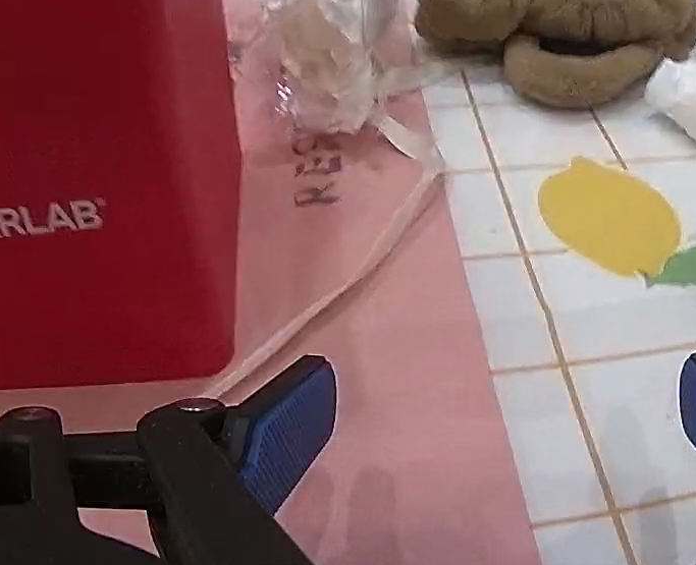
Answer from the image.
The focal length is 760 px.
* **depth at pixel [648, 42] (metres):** 0.297
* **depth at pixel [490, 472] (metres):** 0.181
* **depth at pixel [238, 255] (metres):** 0.247
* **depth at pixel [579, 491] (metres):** 0.174
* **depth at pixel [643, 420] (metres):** 0.187
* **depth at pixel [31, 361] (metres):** 0.202
